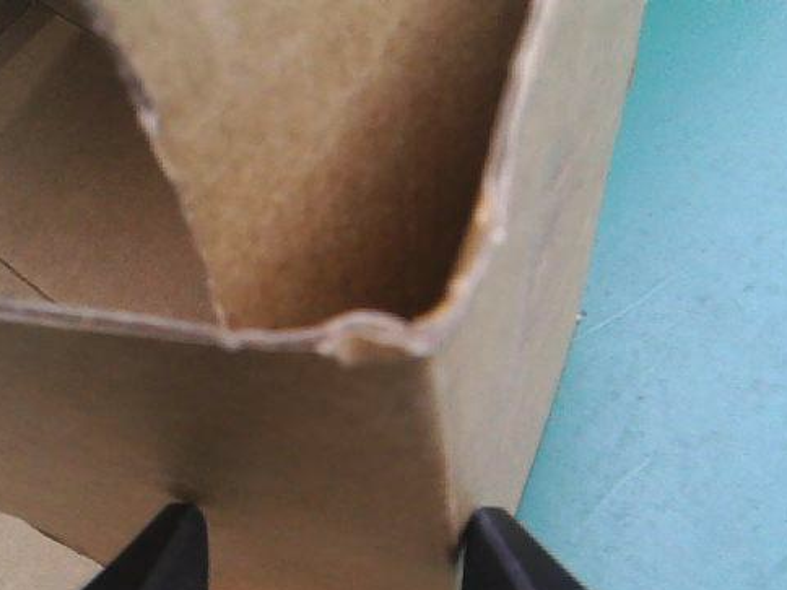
Depth of the board @ (x=295, y=407) from the viewer? A rough figure will do. 3 inches
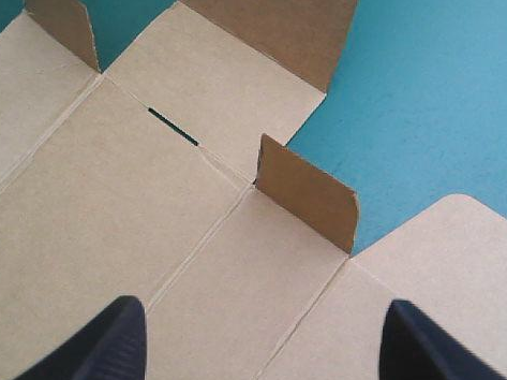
Depth of the box @ (x=77, y=212) from the viewer? A rough figure will do. 18 inches
